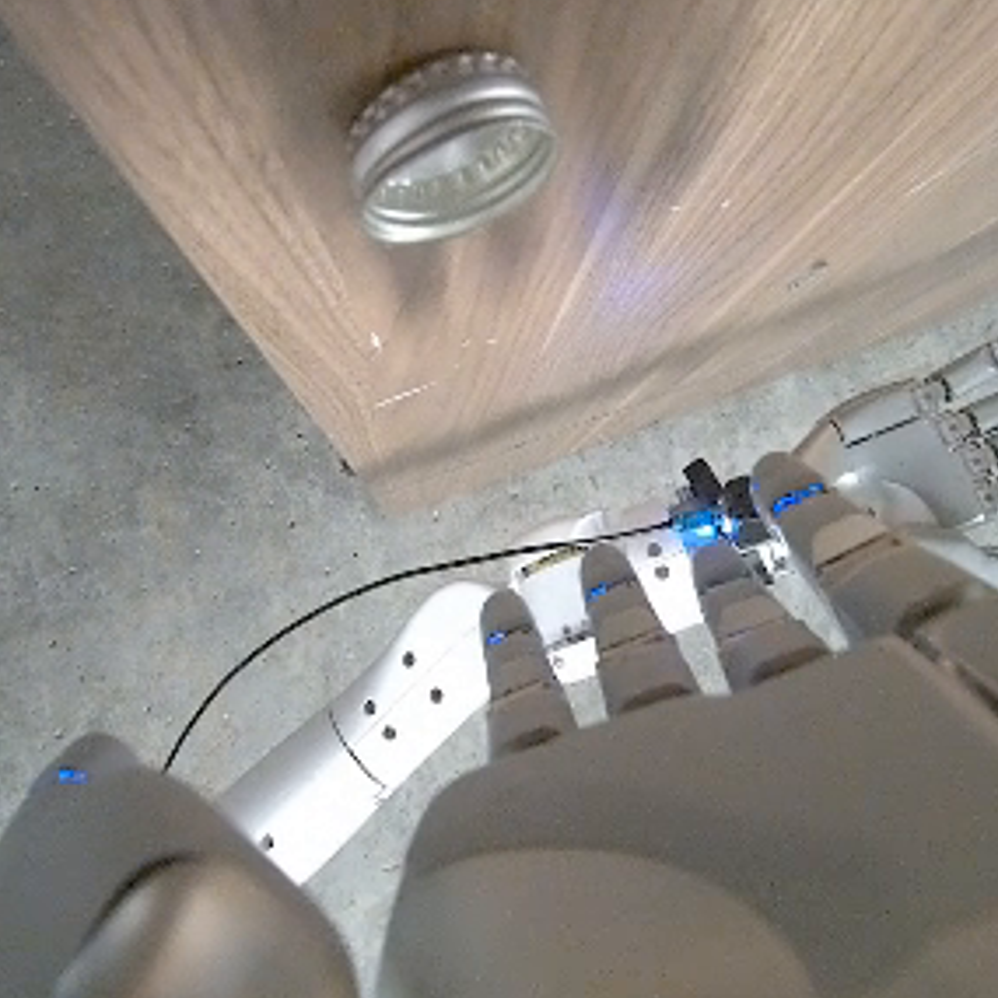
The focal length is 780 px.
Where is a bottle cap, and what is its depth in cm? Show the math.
Pixel: (449, 148)
Opposite edges: (355, 183), (544, 108)
Size in pixels = √((544 − 355)² + (183 − 108)²) = 203 px
Actual size ≈ 3.4 cm
Distance from the camera = focal length × actual size ÷ size in pixels = 780 × 3.4 ÷ 203 = 13.1 cm
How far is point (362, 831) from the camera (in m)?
0.837
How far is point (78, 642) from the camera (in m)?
0.851
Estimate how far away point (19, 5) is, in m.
0.095
